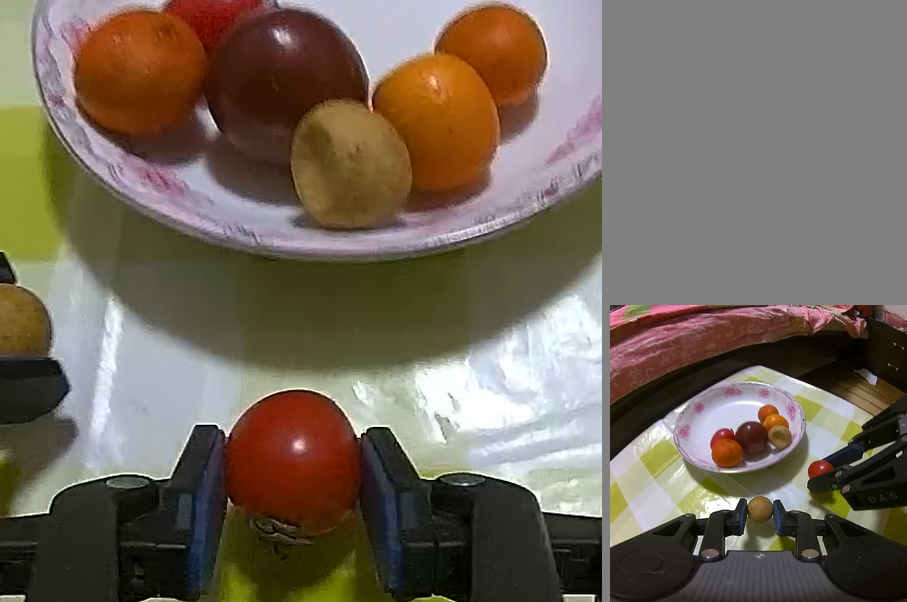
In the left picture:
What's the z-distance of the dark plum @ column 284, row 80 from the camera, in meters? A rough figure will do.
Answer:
Looks like 0.19 m.
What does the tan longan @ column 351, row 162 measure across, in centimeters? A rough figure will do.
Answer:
Roughly 3 cm.
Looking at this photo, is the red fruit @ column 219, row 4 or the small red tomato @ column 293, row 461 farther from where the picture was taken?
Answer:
The red fruit, by depth.
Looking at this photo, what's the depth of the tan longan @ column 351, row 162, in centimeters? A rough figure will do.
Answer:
Somewhere near 17 cm.
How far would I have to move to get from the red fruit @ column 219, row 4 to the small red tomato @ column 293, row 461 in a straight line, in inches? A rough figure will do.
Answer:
Somewhere around 5 in.
